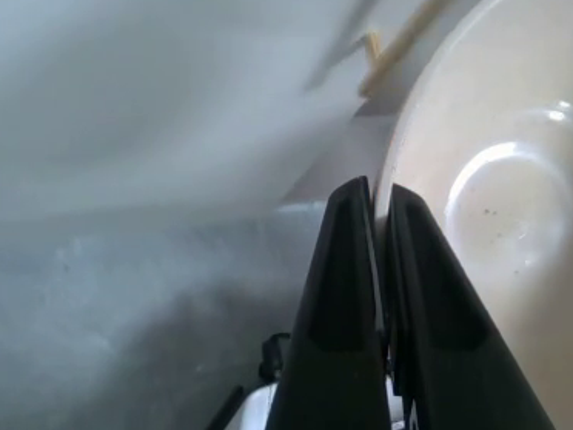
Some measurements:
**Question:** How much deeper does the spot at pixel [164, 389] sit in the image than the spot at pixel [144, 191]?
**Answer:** 0.208 m

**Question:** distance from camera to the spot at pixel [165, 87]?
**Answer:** 0.351 m

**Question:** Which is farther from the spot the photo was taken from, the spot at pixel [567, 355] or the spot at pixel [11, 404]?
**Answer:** the spot at pixel [11, 404]

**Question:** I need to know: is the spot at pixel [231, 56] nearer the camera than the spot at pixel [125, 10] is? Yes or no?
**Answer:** no

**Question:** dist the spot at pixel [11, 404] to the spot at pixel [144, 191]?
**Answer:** 0.386 m

